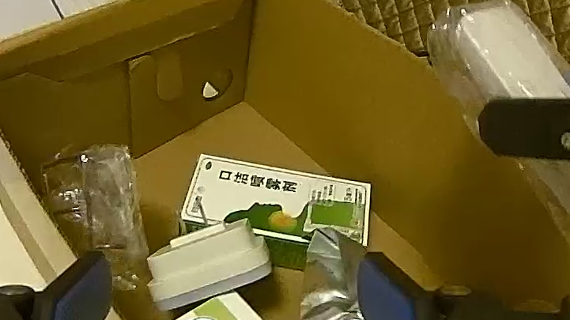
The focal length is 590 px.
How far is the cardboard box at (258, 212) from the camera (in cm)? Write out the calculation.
Physical size ≈ 11.1 cm
Edges: (185, 199), (368, 232)
Apparent size = √((368 - 185)² + (232 - 199)²) = 186 px
Depth = focal length · physical size / apparent size = 590 · 11.1 / 186 = 35.2 cm
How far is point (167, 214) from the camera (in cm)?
38.5
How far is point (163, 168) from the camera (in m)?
0.41
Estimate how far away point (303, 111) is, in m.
0.41
